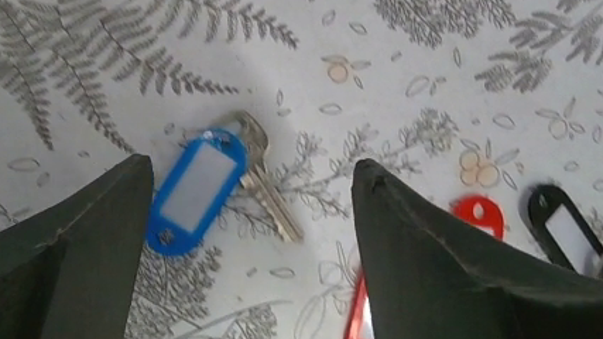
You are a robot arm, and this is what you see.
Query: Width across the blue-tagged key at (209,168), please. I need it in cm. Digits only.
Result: 2.1
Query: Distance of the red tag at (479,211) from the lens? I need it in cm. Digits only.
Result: 21.1
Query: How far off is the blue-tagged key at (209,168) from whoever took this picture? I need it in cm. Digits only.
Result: 19.5
